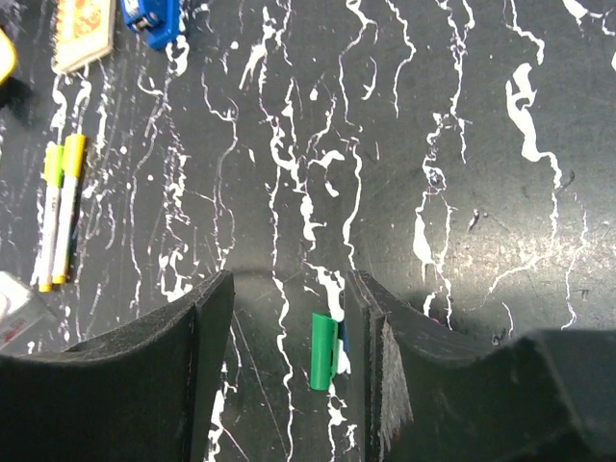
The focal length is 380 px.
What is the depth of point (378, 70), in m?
0.232
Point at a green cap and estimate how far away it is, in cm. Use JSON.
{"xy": [54, 153], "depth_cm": 36.7}
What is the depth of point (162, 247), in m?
0.294
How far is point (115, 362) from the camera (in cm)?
5.6
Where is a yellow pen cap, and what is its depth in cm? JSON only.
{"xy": [75, 141], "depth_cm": 35.6}
